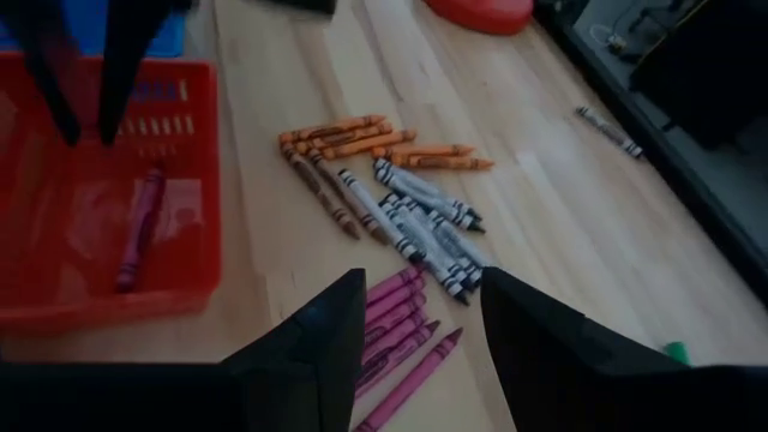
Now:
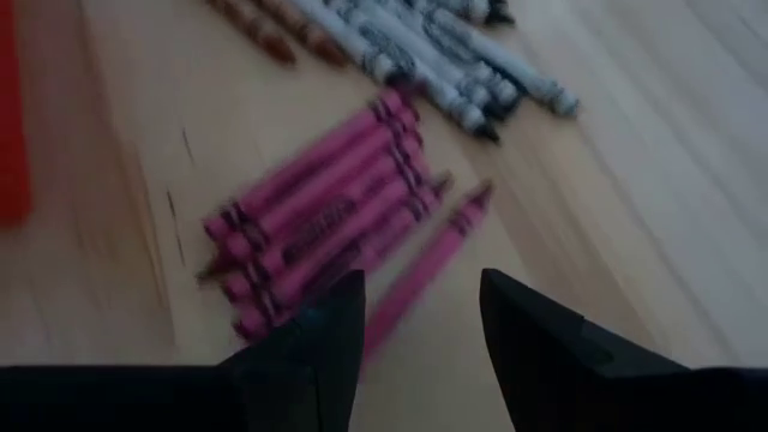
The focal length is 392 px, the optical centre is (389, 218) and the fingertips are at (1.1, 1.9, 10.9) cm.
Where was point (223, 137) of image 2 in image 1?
[315, 279]
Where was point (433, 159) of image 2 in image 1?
[431, 310]
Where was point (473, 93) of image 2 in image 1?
[456, 273]
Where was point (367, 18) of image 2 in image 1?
[403, 220]
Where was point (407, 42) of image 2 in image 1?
[423, 237]
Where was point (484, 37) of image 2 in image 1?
[466, 240]
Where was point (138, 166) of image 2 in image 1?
[265, 288]
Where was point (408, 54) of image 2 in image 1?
[423, 245]
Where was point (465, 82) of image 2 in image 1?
[453, 266]
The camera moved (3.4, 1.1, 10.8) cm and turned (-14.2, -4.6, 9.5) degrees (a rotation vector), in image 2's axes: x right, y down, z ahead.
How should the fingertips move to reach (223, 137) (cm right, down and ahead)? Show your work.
Same point in image 1: (315, 279)
Lens distortion: small
Without the rotation = (315, 279) rotated by (14.2, 4.6, -9.5) degrees = (351, 190)
Disparity in x = 351 - 223 = 128 px
Pixels from centre = 351 - 389 = -38 px
Depth = (focal length × move right - pixels from centre × move ahead) / disparity = (392 × 3.4 - (-38) × 10.8) / 128 = (1332.8 - (-410.4)) / 128 = 1743.2 / 128 = 13.6 cm
Right of the camera = (x - centre x) × depth / focal length = (223 - 389) × 13.6 / 392 = -5.8 cm
Down from the camera = (y - centre y) × depth / focal length = (137 - 218) × 13.6 / 392 = -2.8 cm
Offset = (right, down, depth) - fingertips = (-5.8, -2.8, 13.6) - (1.1, 1.9, 10.9) = (-6.9, -4.7, 2.7) cm
Would closing now pinch that exact spot? no
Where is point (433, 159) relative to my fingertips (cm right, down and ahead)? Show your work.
Same point in image 1: (431, 310)
Lens distortion: small
Without the rotation = (431, 310) rotated by (14.2, 4.6, -9.5) degrees = (468, 201)
Disparity in y = 201 - 159 = 42 px
Pixels from centre = 201 - 218 = -17 px
Depth = (focal length × move down - pixels from centre × move ahead) / disparity = (392 × 1.1 - (-17) × 10.8) / 42 = (431.2 - (-183.6)) / 42 = 614.8 / 42 = 14.6 cm
Right of the camera = (x - centre x) × depth / focal length = (433 - 389) × 14.6 / 392 = 1.6 cm
Down from the camera = (y - centre y) × depth / focal length = (159 - 218) × 14.6 / 392 = -2.2 cm
Offset = (right, down, depth) - fingertips = (1.6, -2.2, 14.6) - (1.1, 1.9, 10.9) = (0.5, -4.1, 3.7) cm
Would closing now pinch that exact spot? no
